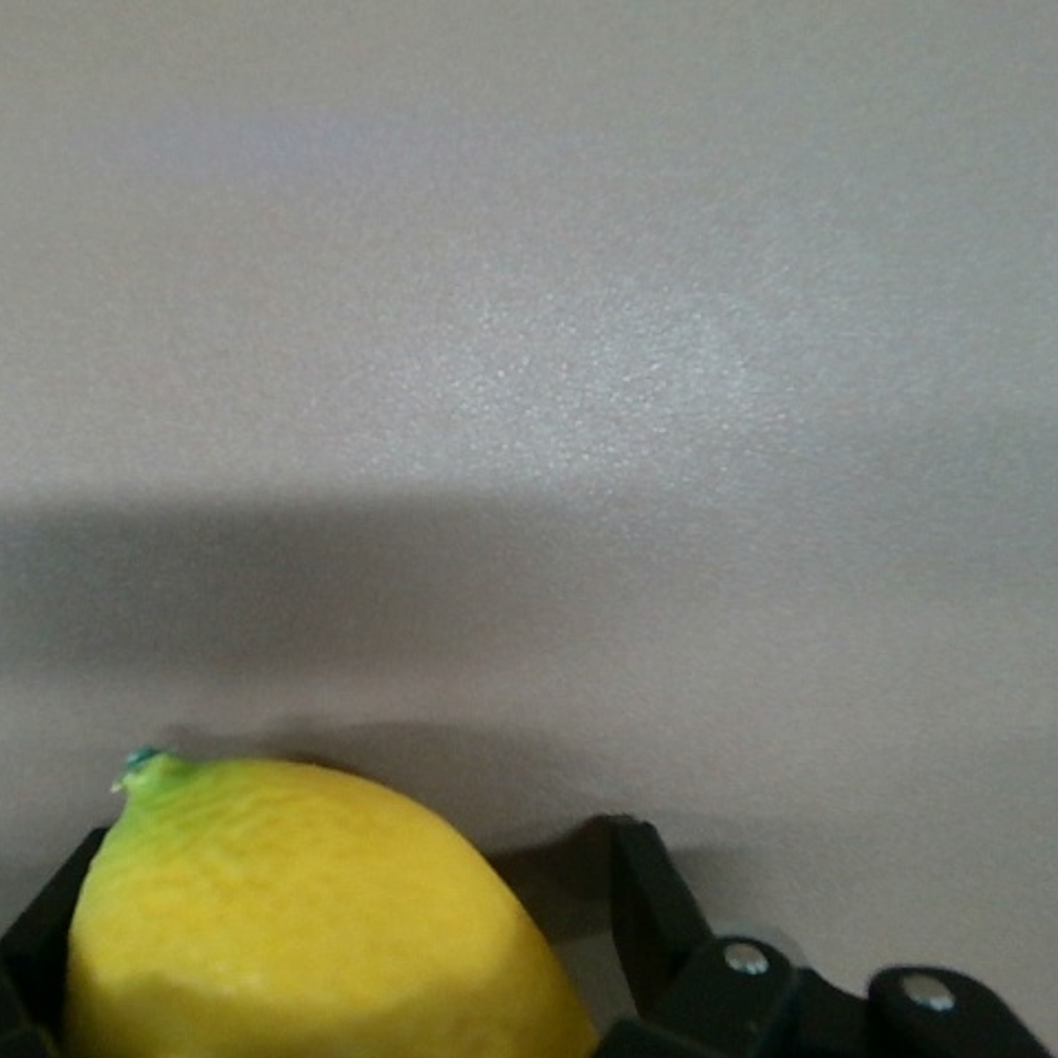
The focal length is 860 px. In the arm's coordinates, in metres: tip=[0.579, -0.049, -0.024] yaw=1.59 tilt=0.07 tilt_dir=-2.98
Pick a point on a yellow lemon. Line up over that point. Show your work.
Yellow lemon: pixel (307, 913)
Spot straight below the gripper: (376, 842)
Gap right in the image ≈ -0.005 m
Gap up in the image ≈ 0.014 m, ignoring height (the point only appears below the landing spot because of the viewpoint)
Image right, in the arm's axes = (cos(yaw), sin(yaw)) = (cos(1.59), sin(1.59)) = (-0.019, 1.000)
Image up, in the arm's axes = (-sin(yaw), cos(yaw)) = (-1.000, -0.019)
Move = gap right * image right + gap up * image up = -0.005 * (-0.019, 1.000) + 0.014 * (-1.000, -0.019) = (-0.014, -0.005) m
Goal = tip + move = (0.579, -0.049) + (-0.014, -0.005) = (0.565, -0.054) m
Distance to move = sqrt((-0.014)^2 + (-0.005)^2) = 0.015 m
Lined up to begin with (within 0.02 m)? 0.015 < 0.02, so yes
